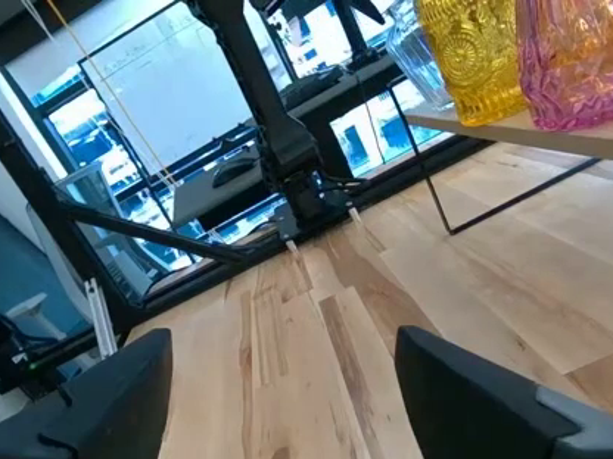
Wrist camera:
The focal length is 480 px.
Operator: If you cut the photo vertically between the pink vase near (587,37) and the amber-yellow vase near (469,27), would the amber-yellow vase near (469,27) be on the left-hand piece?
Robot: yes
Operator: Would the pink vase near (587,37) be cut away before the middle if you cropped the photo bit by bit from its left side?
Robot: no
